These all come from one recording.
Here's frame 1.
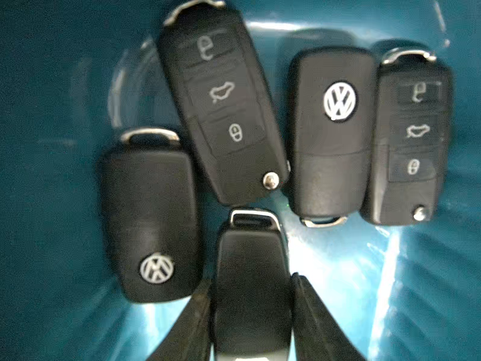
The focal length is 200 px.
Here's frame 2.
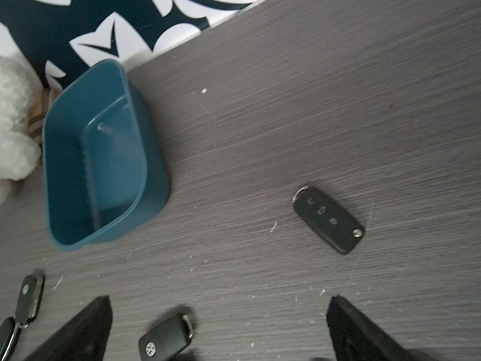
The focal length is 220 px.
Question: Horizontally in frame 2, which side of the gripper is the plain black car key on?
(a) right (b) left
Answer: b

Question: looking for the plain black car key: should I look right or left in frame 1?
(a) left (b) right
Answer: b

